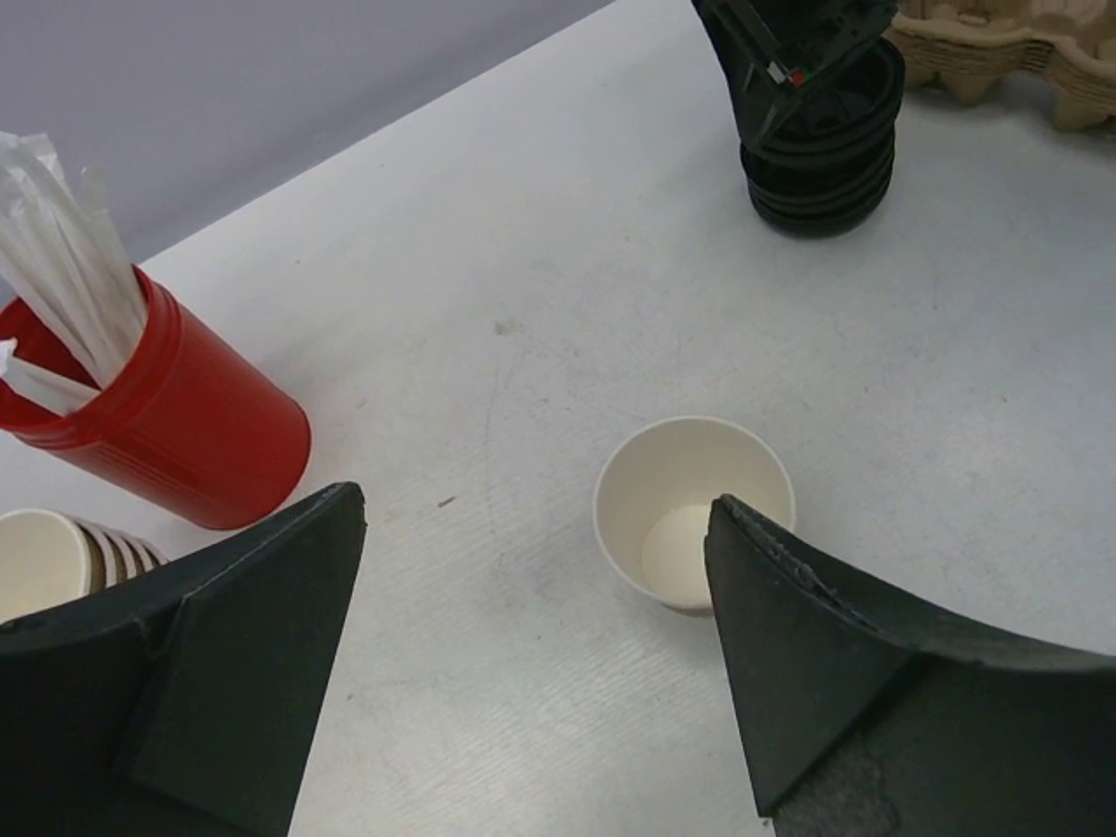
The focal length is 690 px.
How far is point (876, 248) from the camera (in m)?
0.442
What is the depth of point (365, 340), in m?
0.499
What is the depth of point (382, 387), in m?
0.476
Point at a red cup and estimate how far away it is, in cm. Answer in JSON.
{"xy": [192, 431], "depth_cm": 37.0}
